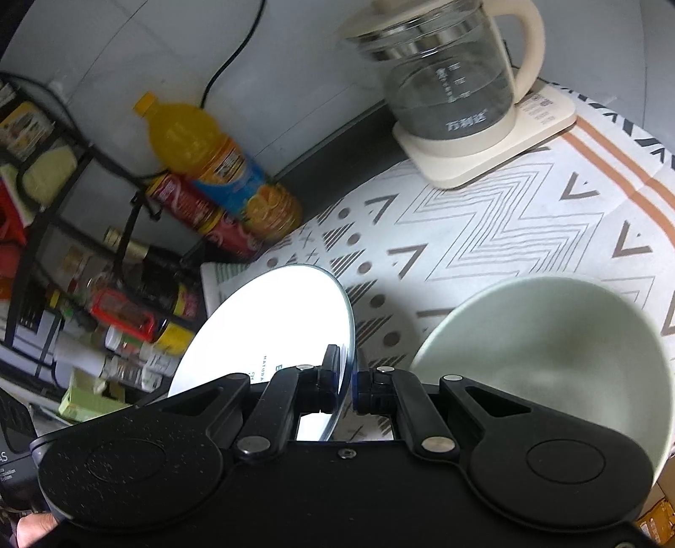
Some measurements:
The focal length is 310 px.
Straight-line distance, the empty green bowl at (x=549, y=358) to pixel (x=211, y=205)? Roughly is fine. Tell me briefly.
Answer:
Looks like 442 mm.
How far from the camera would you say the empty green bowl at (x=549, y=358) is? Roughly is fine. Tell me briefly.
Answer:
I'd say 180 mm.
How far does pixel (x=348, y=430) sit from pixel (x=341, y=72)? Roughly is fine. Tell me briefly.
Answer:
It's about 449 mm.
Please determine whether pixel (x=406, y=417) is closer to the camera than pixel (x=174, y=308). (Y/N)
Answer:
Y.
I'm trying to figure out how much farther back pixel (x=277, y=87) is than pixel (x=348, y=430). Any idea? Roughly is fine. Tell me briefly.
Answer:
That's about 98 mm.
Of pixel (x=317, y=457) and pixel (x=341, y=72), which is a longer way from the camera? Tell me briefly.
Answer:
The more distant is pixel (x=341, y=72).
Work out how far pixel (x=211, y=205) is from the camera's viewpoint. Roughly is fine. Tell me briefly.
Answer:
Looks like 418 mm.
